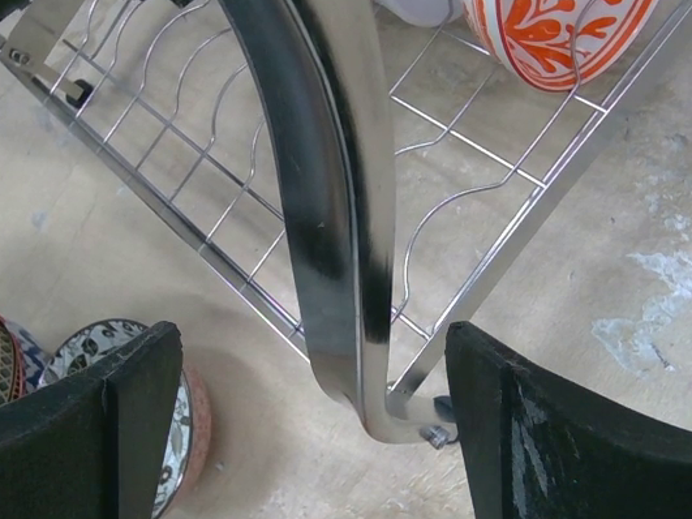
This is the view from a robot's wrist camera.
- Is the surface at (325, 54) farther from the camera than the surface at (116, 222), or is it the other way around?
(a) the surface at (325, 54) (b) the surface at (116, 222)
- b
- Less than 60 cm between the lens and the surface at (206, 193)?
(a) No (b) Yes
- b
- What distance is the surface at (537, 338) from the camera at?
(a) 59 cm (b) 6 cm (c) 28 cm (d) 13 cm
- c
